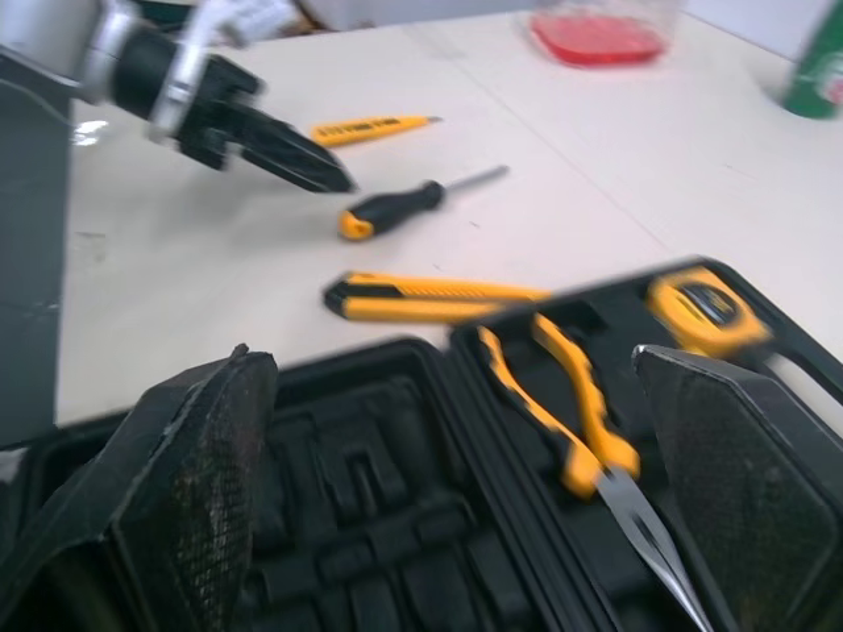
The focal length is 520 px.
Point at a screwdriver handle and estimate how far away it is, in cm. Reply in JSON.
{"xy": [378, 213], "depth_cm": 34.6}
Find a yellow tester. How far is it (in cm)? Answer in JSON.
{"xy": [706, 316], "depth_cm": 27.1}
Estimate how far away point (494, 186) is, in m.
0.41
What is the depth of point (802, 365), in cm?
26.6
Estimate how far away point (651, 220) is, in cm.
38.7
